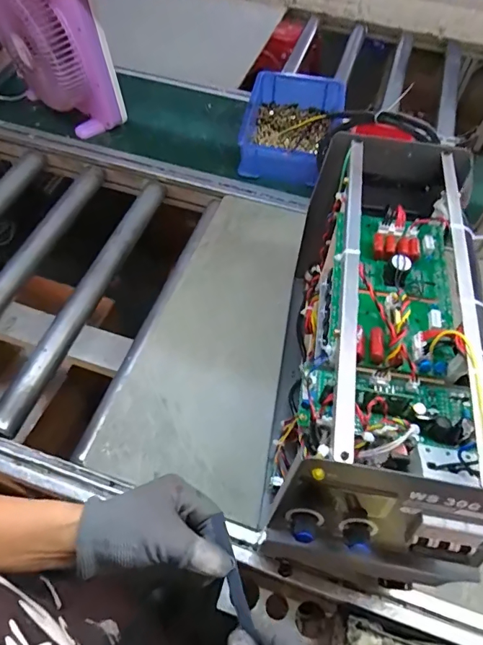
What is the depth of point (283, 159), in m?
0.969
